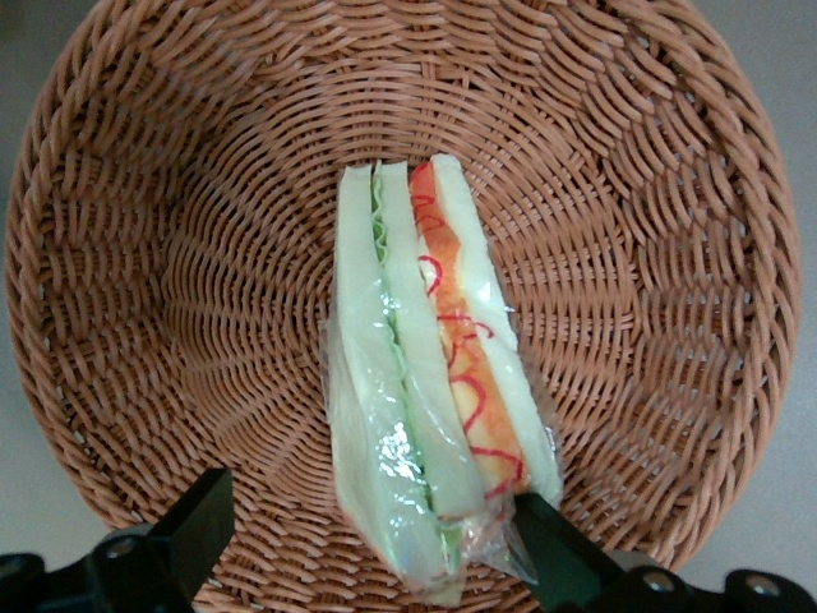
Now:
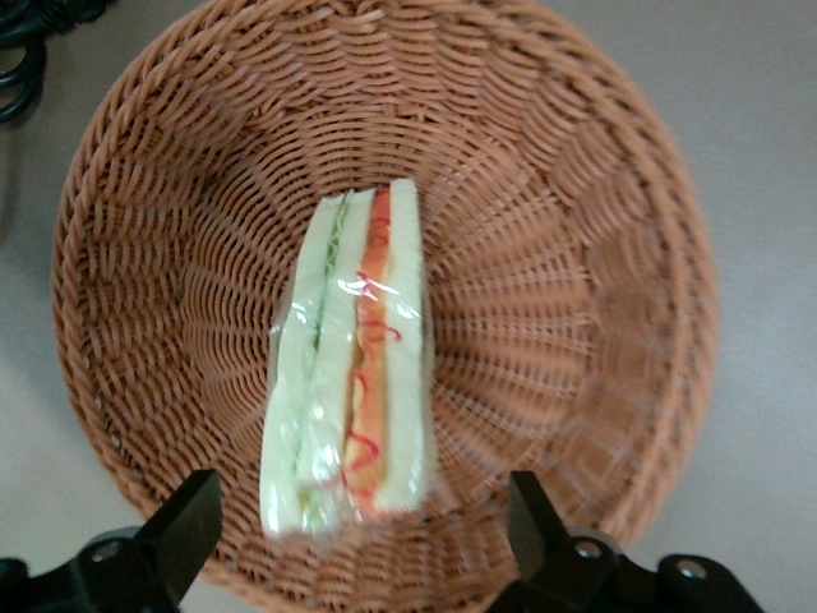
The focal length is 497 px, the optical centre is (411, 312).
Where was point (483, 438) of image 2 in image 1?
hidden
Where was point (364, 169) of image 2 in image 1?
[395, 137]
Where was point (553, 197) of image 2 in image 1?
[608, 186]
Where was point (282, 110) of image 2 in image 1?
[301, 60]
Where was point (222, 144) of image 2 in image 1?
[225, 94]
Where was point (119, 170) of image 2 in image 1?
[99, 113]
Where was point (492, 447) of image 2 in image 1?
hidden
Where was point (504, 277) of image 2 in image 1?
[546, 272]
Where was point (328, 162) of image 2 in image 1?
[353, 126]
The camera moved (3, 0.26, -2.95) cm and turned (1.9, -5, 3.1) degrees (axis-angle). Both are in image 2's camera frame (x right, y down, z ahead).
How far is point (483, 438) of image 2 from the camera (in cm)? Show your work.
In image 1: hidden, so can't triangulate
Estimated depth ≈ 24.9 cm
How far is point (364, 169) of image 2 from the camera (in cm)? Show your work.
In image 1: (395, 137)
Lens distortion: small
With the camera's turn undone = (395, 137) rotated by (-1.9, 5, -3.1) degrees = (429, 155)
Parallax in x = 429 − 364 = 65 px
Pixels from centre = 429 − 411 = 18 px
Depth = (focal length × move right − pixels from centre × move ahead) ÷ parallax = (497 × 3 − 18 × (-2.95)) ÷ 65 = (1491 − (-53.1)) ÷ 65 = 1544.1 ÷ 65 = 23.8 cm
